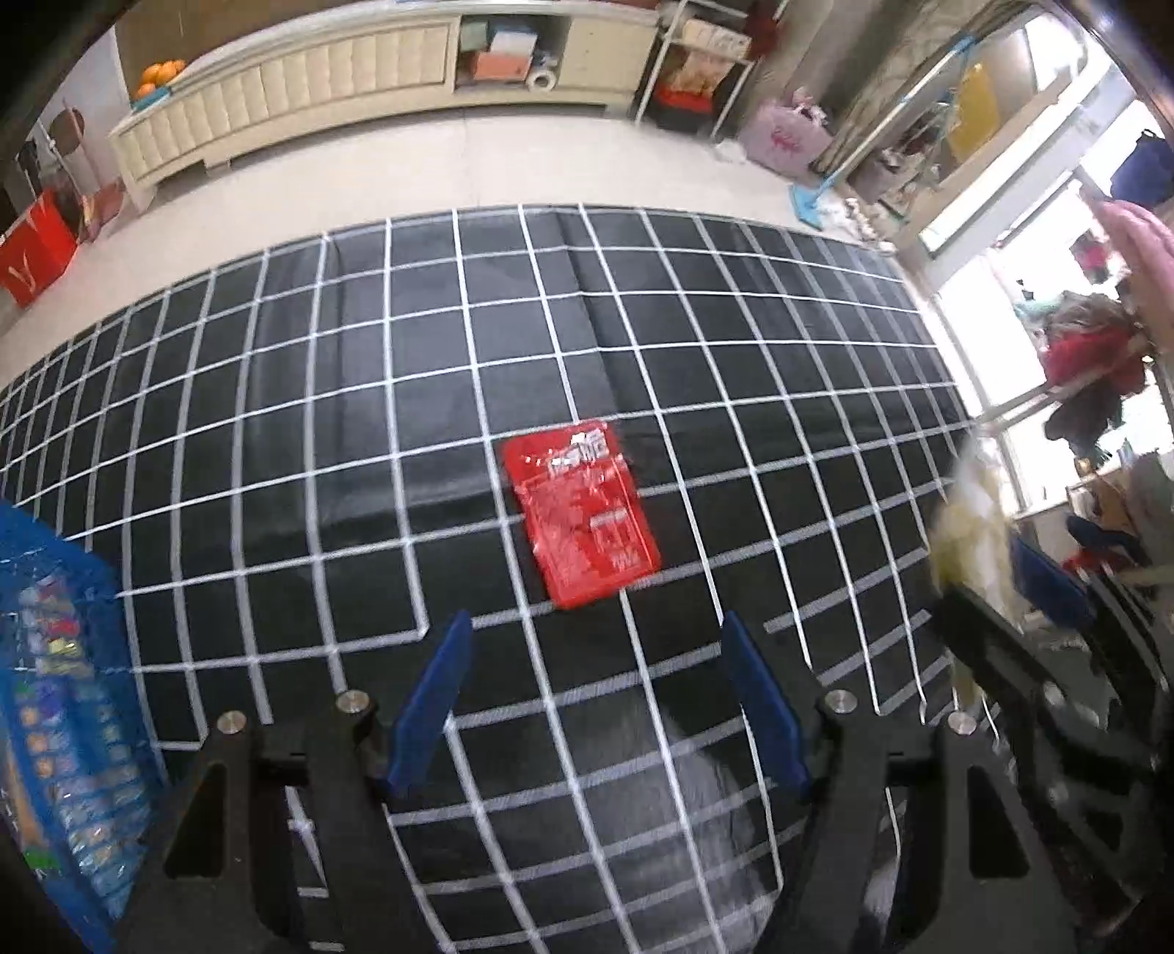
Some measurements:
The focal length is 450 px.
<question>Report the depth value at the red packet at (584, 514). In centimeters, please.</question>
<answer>22.9</answer>
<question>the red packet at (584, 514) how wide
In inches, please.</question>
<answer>2.5</answer>
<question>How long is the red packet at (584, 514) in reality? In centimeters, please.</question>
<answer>9.2</answer>
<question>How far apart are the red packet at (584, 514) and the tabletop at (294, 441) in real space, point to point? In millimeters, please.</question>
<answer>168</answer>
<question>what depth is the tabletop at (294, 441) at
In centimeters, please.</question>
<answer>21.0</answer>
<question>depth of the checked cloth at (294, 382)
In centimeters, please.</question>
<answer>21.9</answer>
